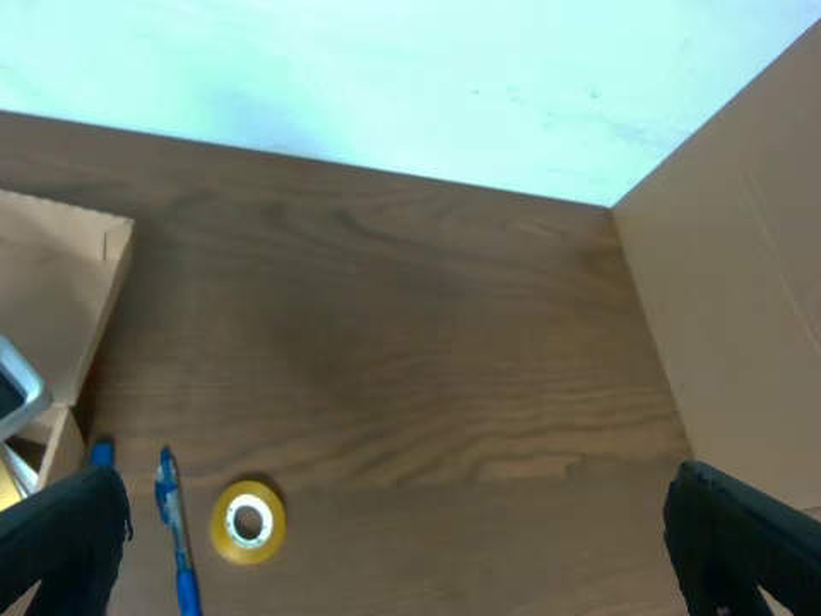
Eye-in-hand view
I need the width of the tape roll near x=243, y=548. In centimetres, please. Roughly 5.3 centimetres.
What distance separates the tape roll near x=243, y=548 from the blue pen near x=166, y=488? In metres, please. My estimate is 0.072 metres.
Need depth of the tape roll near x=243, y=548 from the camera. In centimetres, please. About 40.0 centimetres.
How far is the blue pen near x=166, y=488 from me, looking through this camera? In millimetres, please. About 410 millimetres.
